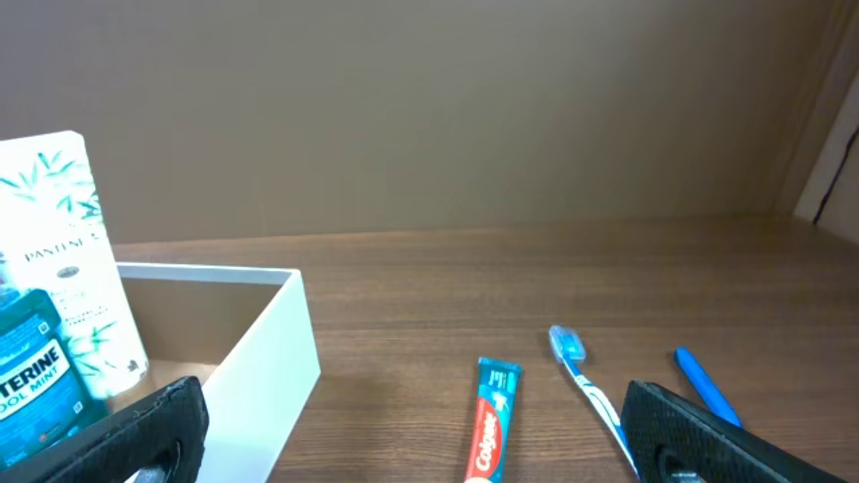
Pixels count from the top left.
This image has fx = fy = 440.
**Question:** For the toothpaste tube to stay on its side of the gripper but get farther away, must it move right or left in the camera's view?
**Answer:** Right.

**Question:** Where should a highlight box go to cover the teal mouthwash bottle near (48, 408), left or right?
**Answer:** Left.

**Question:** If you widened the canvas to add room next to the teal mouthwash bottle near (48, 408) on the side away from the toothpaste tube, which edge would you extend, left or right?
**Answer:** Left.

